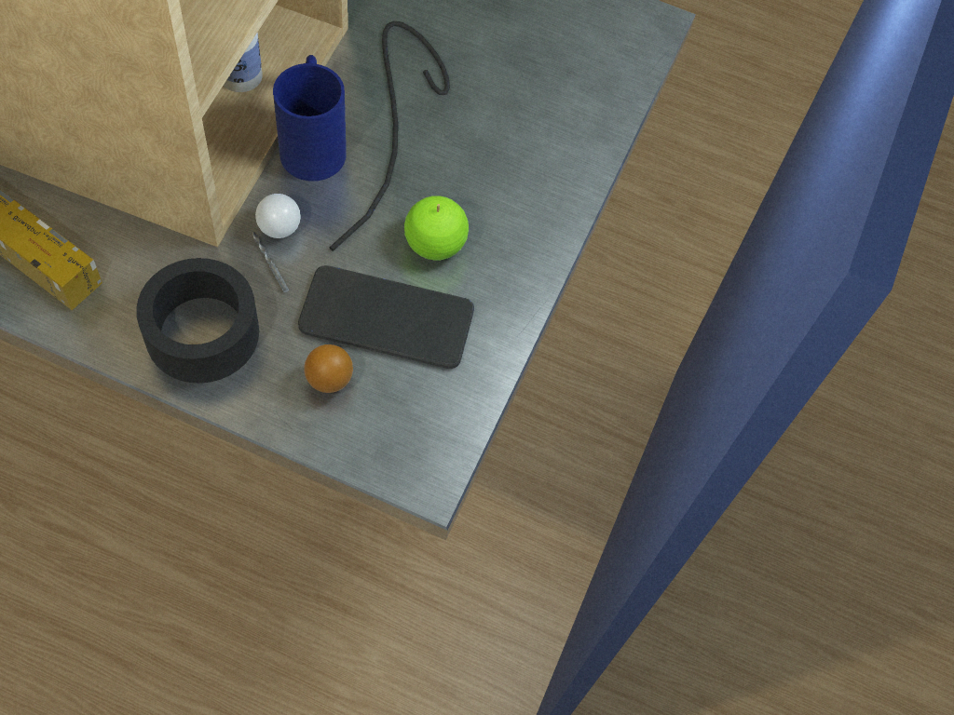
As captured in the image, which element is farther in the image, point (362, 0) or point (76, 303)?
point (362, 0)

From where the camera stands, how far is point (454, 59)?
50.77 inches

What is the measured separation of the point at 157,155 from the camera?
105.3 centimetres

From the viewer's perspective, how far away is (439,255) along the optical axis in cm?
113.9

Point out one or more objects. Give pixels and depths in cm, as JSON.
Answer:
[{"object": "ball", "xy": [278, 215], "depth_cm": 113.1}]

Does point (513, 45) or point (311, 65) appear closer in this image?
point (311, 65)

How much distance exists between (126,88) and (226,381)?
273 millimetres

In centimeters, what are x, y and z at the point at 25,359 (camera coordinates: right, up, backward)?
(-73.0, -0.4, -192.8)

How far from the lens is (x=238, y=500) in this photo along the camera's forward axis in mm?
1847

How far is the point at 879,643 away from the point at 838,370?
0.469m

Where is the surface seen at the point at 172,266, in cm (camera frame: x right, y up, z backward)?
(-27.7, 8.3, -108.6)

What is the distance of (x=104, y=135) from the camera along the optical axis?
1.058m

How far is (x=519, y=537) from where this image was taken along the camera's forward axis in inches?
73.05

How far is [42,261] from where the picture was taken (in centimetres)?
108.4

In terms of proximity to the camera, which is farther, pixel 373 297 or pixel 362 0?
pixel 362 0

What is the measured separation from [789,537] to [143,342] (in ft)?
3.826

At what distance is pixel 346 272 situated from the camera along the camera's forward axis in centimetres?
114.4

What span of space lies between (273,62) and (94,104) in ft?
0.889
